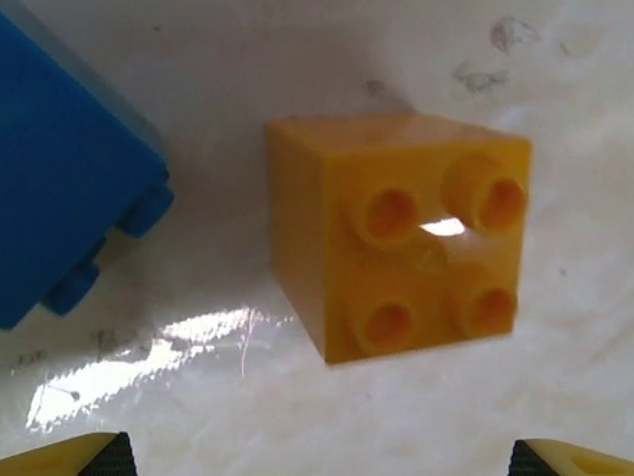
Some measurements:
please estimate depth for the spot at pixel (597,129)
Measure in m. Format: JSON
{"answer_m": 0.129}

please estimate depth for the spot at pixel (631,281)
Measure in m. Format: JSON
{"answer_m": 0.146}

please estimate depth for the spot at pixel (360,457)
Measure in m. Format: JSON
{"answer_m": 0.139}

